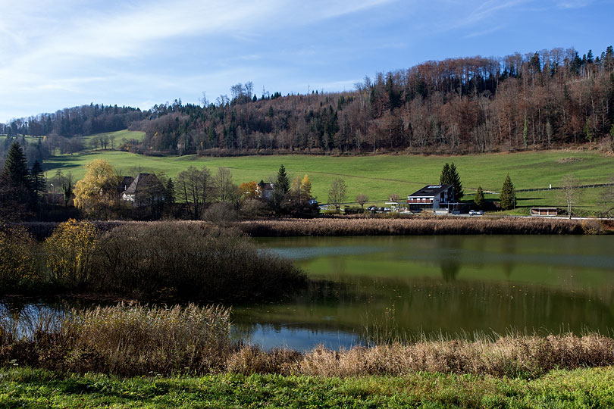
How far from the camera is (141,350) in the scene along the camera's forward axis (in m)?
10.1

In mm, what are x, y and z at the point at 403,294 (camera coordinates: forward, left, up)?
(20406, -4598, -4274)

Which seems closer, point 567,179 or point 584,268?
point 584,268

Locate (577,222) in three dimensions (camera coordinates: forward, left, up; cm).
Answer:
(4550, -2867, -189)

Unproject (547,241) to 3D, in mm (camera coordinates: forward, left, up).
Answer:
(39062, -21918, -3417)

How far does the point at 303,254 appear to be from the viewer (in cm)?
3247

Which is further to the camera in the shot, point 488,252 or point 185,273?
point 488,252

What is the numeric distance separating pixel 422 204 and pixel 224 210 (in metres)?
31.0

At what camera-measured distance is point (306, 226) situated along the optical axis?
44.8 m

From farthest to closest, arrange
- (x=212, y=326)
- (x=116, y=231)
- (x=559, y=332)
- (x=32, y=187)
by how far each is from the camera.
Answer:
(x=32, y=187) > (x=116, y=231) > (x=559, y=332) > (x=212, y=326)

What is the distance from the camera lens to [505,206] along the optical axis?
5831cm

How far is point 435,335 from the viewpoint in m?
14.4

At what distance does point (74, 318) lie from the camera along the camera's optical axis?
11.0 meters

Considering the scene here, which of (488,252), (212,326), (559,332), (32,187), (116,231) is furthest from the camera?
(32,187)

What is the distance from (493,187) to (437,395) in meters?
67.1

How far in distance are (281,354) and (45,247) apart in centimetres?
1519

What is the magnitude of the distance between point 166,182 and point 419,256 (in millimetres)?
37788

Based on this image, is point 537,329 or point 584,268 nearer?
point 537,329

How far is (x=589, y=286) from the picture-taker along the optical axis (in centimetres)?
2184

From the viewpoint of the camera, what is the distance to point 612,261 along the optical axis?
28.8 metres

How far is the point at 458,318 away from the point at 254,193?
48.1 m

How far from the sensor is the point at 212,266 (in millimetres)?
20703

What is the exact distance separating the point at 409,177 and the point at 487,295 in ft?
199
